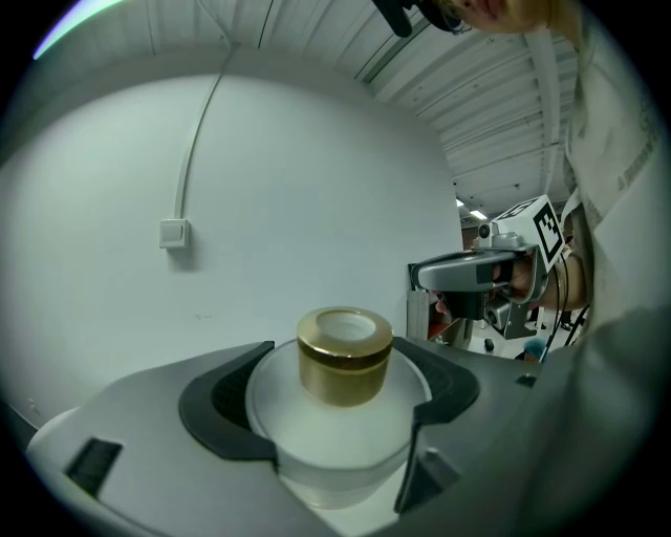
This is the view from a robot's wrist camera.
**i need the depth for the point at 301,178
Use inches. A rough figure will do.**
Somewhere near 22 in.

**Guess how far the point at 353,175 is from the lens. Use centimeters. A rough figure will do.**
Around 68 cm.

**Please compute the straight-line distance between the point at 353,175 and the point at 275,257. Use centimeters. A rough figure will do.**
Roughly 52 cm in a straight line.

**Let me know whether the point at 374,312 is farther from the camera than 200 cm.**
No.

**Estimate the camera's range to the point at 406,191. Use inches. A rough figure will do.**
Somewhere near 34 in.

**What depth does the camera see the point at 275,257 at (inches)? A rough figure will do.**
21 in, roughly.

